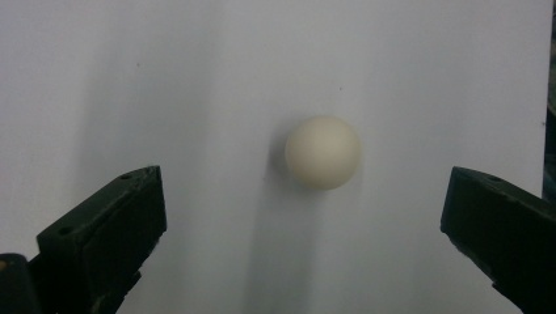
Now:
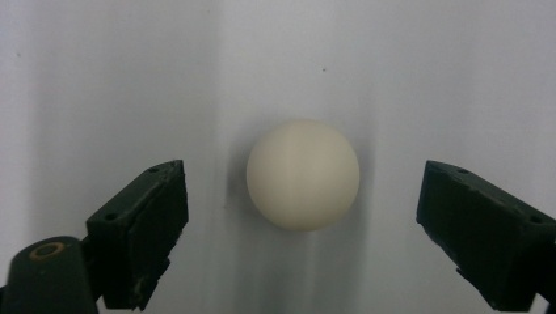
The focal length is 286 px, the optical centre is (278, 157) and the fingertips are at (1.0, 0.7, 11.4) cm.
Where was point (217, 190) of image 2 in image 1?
[258, 166]
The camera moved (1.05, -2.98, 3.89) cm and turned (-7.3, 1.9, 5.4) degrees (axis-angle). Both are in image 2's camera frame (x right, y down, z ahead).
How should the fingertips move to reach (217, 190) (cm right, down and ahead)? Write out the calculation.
In image 1: (258, 166)
Lens distortion: small
Corrected for the turn = (258, 166) rotated by (7.3, -1.9, -5.4) degrees = (248, 132)
Disparity in y = 132 - 190 = -58 px
Pixels from centre = 132 - 157 = -25 px
Depth = (focal length * move down - pixels from centre * move ahead) / disparity = (286 * (-2.98) - (-25) * 3.89) / (-58) = (-852.28 - (-97.25)) / (-58) = -755.03 / (-58) = 13.0 cm
Right of the camera = (x - centre x) * depth / focal length = (217 - 278) * 13.0 / 286 = -2.8 cm
Down from the camera = (y - centre y) * depth / focal length = (190 - 157) * 13.0 / 286 = 1.5 cm
Offset = (right, down, depth) - fingertips = (-2.8, 1.5, 13.0) - (1.0, 0.7, 11.4) = (-3.8, 0.8, 1.6) cm
Between the fingers? maybe
